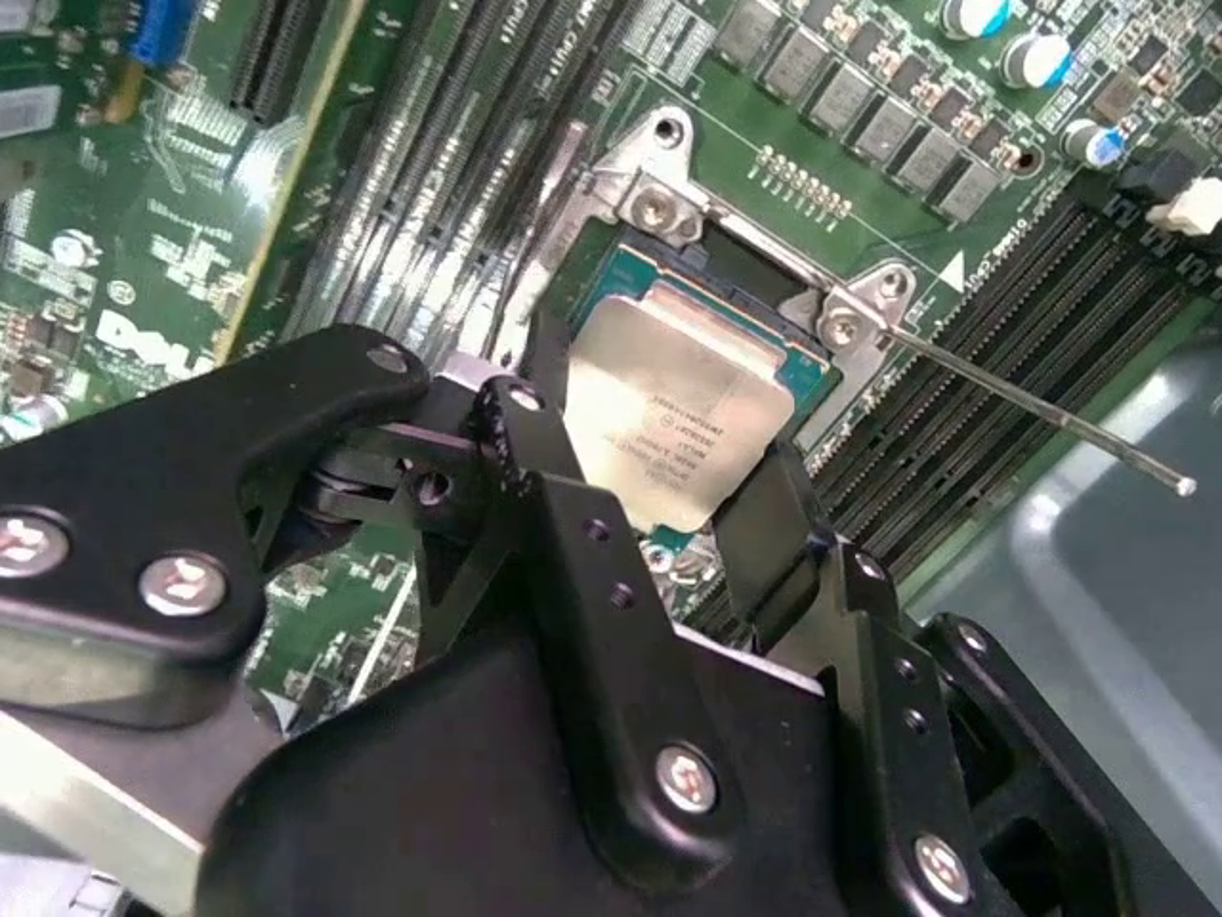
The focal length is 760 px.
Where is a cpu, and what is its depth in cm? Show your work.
Location: (671, 404)
Edge pixels: (565, 317), (760, 454)
Size in the image = √((760 − 565)² + (454 − 317)²) = 238 px
Real size ≈ 4.6 cm
Depth = focal length × real size / size in the image = 760 × 4.6 / 238 = 14.7 cm
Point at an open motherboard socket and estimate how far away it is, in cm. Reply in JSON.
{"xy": [762, 247], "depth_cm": 14.8}
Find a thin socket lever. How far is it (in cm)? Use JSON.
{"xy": [1039, 405], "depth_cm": 11.7}
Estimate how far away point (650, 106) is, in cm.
14.3
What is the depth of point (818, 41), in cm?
13.3
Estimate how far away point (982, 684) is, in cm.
10.3
